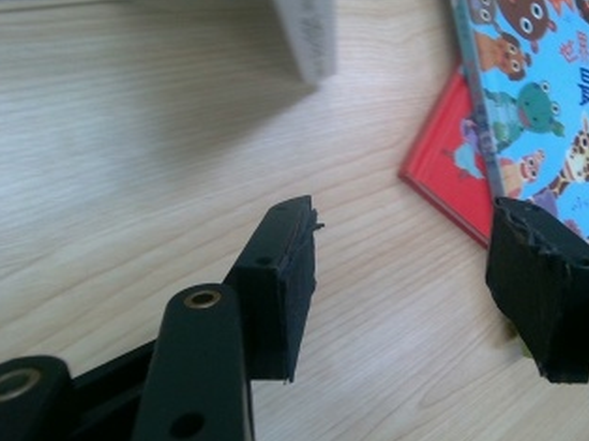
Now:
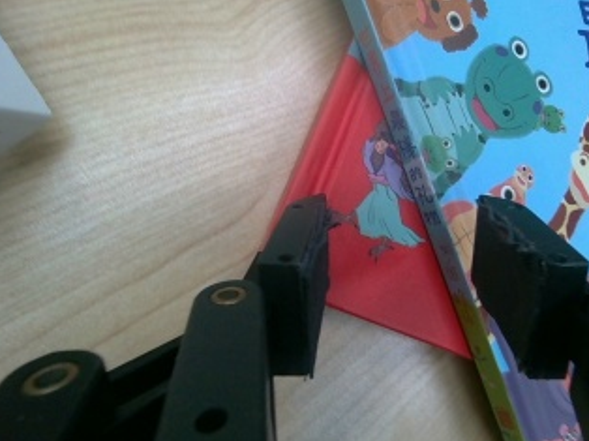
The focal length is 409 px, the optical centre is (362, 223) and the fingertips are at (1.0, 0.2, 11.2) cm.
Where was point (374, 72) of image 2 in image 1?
[472, 83]
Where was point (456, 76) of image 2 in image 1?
[513, 94]
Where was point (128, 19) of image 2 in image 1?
[357, 34]
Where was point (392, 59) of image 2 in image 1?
[484, 77]
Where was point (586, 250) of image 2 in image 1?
[566, 205]
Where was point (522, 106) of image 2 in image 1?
[543, 117]
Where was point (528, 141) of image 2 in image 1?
[544, 137]
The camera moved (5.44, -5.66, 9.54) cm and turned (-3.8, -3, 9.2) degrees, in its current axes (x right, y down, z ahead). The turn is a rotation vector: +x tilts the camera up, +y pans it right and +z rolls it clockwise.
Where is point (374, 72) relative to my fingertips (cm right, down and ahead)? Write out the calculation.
Match in image 1: (472, 83)
Lens distortion: small
Corrected for the turn = (472, 83) rotated by (3.8, 3, -9.2) degrees = (471, 31)
Disparity in x = 471 − 374 = 97 px
Pixels from centre = 471 − 362 = 109 px
Depth = (focal length × move right − pixels from centre × move ahead) ÷ disparity = (409 × 5.44 − 109 × 9.54) ÷ 97 = (2224.96 − 1039.86) ÷ 97 = 1185.1 ÷ 97 = 12.2 cm
Right of the camera = (x − centre x) × depth ÷ focal length = (374 − 362) × 12.2 ÷ 409 = 0.4 cm
Down from the camera = (y − centre y) × depth ÷ focal length = (72 − 223) × 12.2 ÷ 409 = -4.5 cm
Offset = (right, down, depth) − fingertips = (0.4, -4.5, 12.2) − (1.0, 0.2, 11.2) = (-0.6, -4.7, 1.0) cm
Between the fingers? no
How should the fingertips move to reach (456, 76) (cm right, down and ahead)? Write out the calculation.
Match in image 1: (513, 94)
Lens distortion: small
Corrected for the turn = (513, 94) rotated by (3.8, 3, -9.2) degrees = (516, 35)
Disparity in x = 516 − 456 = 60 px
Pixels from centre = 516 − 362 = 154 px
Depth = (focal length × move right − pixels from centre × move ahead) ÷ disparity = (409 × 5.44 − 154 × 9.54) ÷ 60 = (2224.96 − 1469.16) ÷ 60 = 755.8 ÷ 60 = 12.6 cm
Right of the camera = (x − centre x) × depth ÷ focal length = (456 − 362) × 12.6 ÷ 409 = 2.9 cm
Down from the camera = (y − centre y) × depth ÷ focal length = (76 − 223) × 12.6 ÷ 409 = -4.5 cm
Offset = (right, down, depth) − fingertips = (2.9, -4.5, 12.6) − (1.0, 0.2, 11.2) = (1.9, -4.7, 1.4) cm
Between the fingers? no
